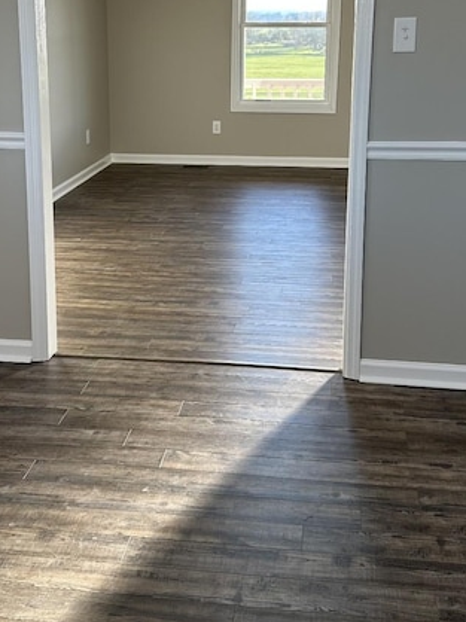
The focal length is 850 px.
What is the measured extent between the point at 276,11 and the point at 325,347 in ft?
16.0

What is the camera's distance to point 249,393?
3298 millimetres

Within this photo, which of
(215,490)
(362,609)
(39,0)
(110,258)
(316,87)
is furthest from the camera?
(316,87)

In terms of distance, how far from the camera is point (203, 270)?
4.85m

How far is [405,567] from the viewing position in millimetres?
2315

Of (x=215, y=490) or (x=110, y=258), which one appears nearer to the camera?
(x=215, y=490)

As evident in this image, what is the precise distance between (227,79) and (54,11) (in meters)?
2.08

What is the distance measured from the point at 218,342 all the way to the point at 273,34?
4.82 metres

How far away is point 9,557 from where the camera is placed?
2.33 metres

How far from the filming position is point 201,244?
212 inches

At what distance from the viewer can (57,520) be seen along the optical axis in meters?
2.50

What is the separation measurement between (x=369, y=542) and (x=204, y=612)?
531 millimetres

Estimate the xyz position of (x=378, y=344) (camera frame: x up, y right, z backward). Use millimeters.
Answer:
(-125, 572, -3382)

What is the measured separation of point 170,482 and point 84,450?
0.37m

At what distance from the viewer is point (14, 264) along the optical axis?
3446 mm

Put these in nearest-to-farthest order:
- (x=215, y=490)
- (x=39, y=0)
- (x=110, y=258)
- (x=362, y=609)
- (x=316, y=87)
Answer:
(x=362, y=609)
(x=215, y=490)
(x=39, y=0)
(x=110, y=258)
(x=316, y=87)

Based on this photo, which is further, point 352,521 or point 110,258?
point 110,258

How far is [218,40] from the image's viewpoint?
7.75m

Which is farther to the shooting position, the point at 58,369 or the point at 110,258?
the point at 110,258

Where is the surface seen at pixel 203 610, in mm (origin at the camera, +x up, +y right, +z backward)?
(-716, -74, -2143)

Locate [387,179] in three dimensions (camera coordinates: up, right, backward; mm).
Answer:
(501, 585, -3180)

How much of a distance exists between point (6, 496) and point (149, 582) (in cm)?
62

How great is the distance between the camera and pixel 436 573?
2.29 m
